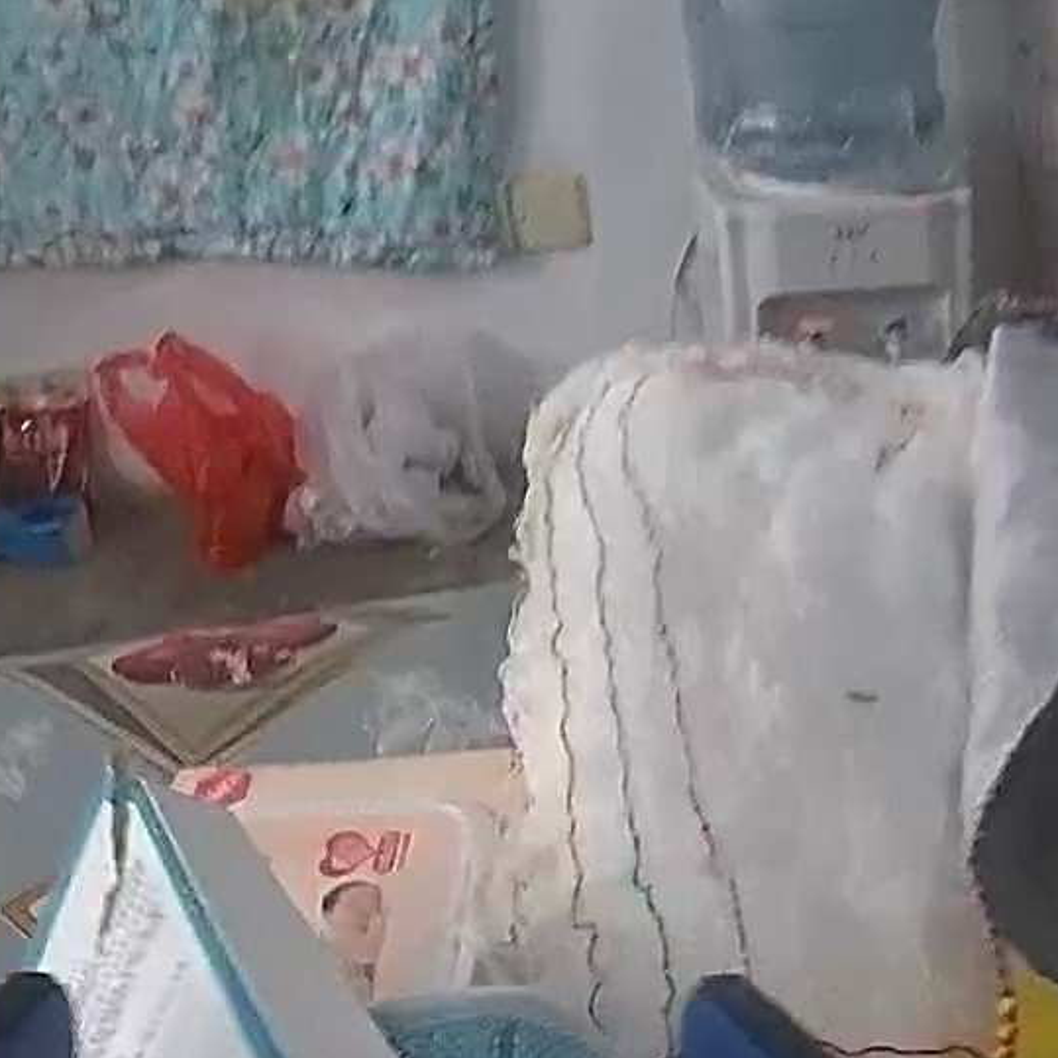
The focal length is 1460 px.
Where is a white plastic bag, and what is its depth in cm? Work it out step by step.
Pixel: (389, 432)
Edge pixels: (299, 436), (489, 436)
Size in the image = 489 − 299 = 190 px
Physical size ≈ 23.2 cm
Distance = focal length × physical size ÷ size in the image = 1460 × 23.2 ÷ 190 = 178.3 cm
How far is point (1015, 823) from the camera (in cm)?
29.1
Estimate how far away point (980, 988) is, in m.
0.255
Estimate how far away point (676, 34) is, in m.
1.479
